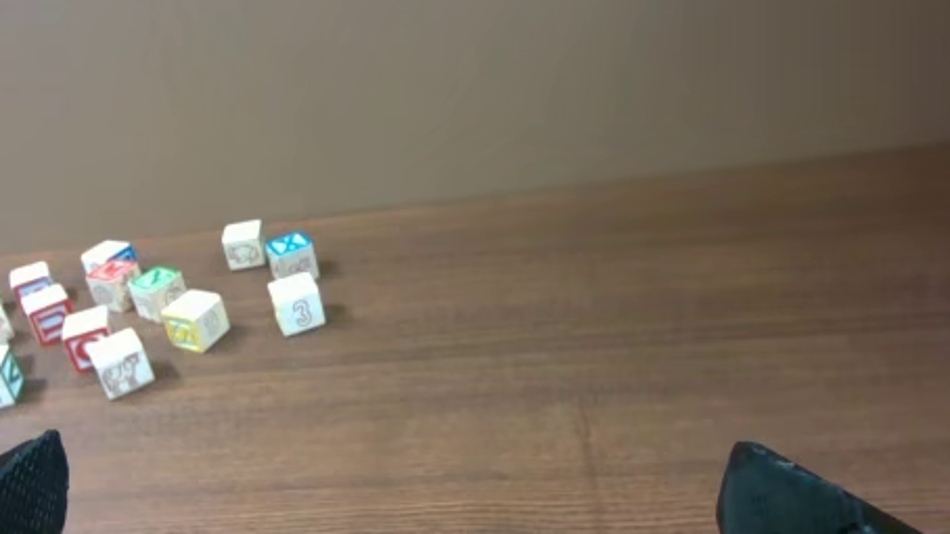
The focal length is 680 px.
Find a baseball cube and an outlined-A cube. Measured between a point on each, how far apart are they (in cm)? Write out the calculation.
Baseball cube: at (193, 317), depth ≈ 45.9 cm
Outlined-A cube: at (86, 331), depth ≈ 45.7 cm
Difference across the image ≈ 7.3 cm
Depth difference = 45.9 − 45.7 = 0.2 cm
Distance = √(difference across the image² + depth difference²) = √(7.3² + 0.2²) = 7.3 cm
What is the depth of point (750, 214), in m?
0.538
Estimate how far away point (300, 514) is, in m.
0.329
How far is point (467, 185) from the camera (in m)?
0.637
